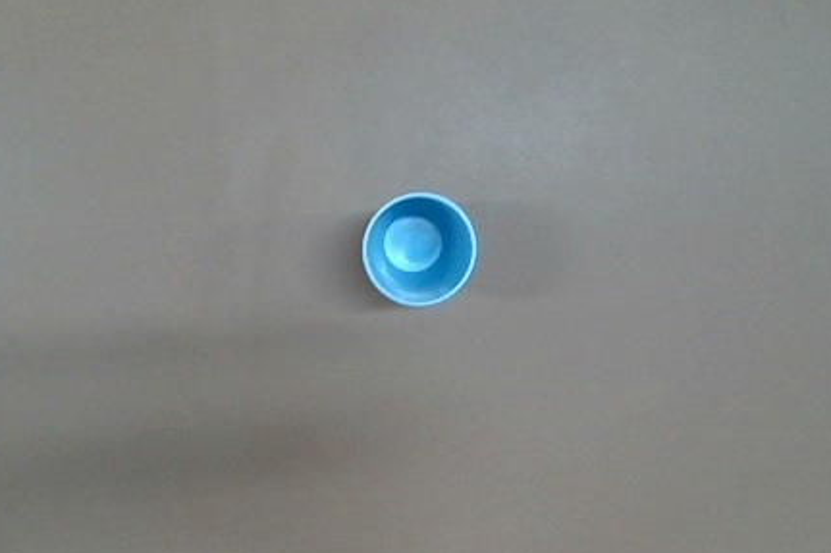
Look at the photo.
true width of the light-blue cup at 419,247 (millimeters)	83
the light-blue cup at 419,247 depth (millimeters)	575
